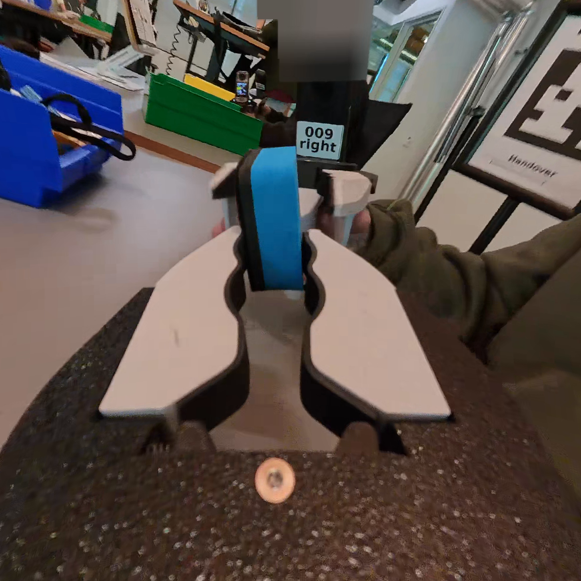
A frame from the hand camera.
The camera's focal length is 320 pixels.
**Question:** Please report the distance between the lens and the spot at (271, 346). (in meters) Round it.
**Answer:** Somewhere near 0.29 m.

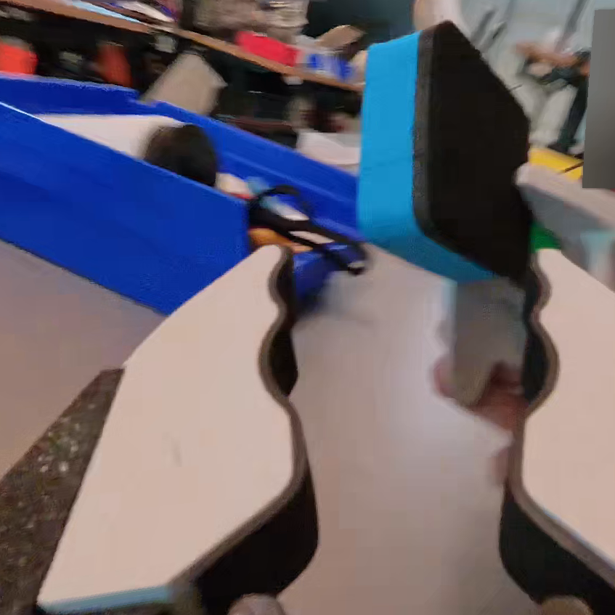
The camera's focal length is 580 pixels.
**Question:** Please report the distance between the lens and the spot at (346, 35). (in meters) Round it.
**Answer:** Somewhere near 3.68 m.

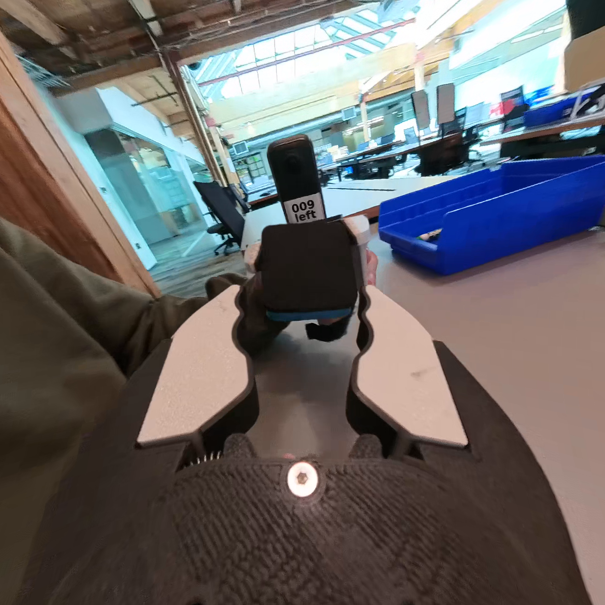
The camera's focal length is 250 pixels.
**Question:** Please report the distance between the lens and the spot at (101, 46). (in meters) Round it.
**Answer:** Somewhere near 3.67 m.

